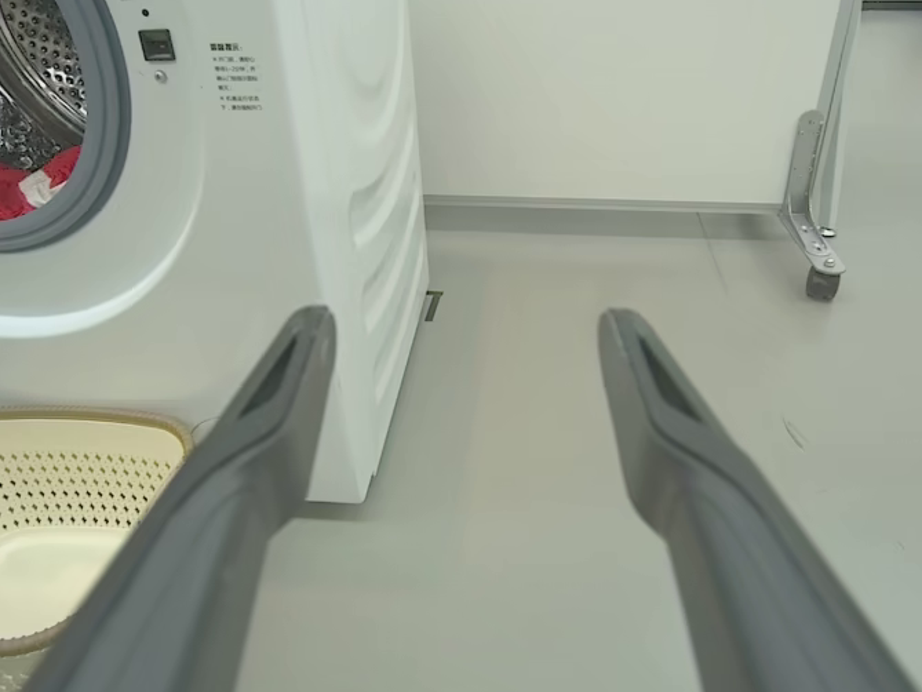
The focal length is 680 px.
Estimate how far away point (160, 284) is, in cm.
53.7
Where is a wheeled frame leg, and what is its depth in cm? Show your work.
Position in the image: (811, 236)
Edges: (798, 129), (819, 300)
Span in the image = sqrt((819 - 798)**2 + (300 - 129)**2) = 172 px
True span ~ 25.6 cm
Distance = focal length * true span / span in the image = 680 * 25.6 / 172 = 101.2 cm
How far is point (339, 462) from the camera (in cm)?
63.8
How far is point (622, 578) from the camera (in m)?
0.616
